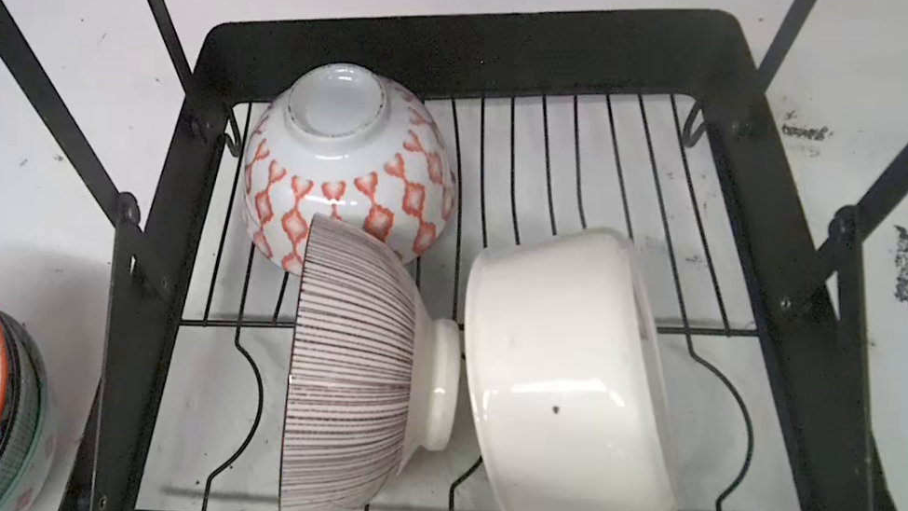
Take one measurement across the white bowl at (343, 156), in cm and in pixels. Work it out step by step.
Real size ≈ 10.0 cm
Edge pixels: (244, 175), (450, 155)
Apparent size = √((450 − 244)² + (175 − 155)²) = 207 px
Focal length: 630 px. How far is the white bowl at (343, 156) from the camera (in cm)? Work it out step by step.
Distance from the camera = focal length × real size ÷ apparent size = 630 × 10.0 ÷ 207 = 30.4 cm
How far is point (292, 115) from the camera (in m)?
0.294
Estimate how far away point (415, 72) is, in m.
0.357
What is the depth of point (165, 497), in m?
0.295
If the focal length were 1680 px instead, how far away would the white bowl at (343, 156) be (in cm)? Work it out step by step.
Distance from the camera = focal length × real size ÷ apparent size = 1680 × 10.0 ÷ 207 = 81.2 cm
